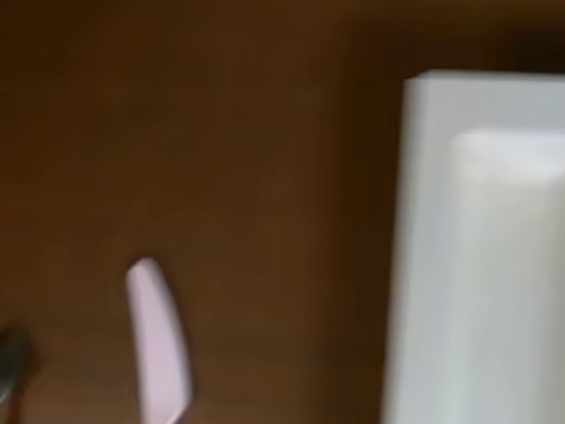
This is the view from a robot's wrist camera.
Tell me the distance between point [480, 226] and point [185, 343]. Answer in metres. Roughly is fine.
0.15
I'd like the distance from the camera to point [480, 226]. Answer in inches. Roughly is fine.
11
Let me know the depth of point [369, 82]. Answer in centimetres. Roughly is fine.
30
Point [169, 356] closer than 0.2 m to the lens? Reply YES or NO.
NO
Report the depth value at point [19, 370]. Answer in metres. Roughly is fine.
0.33
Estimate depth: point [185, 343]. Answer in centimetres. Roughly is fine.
31
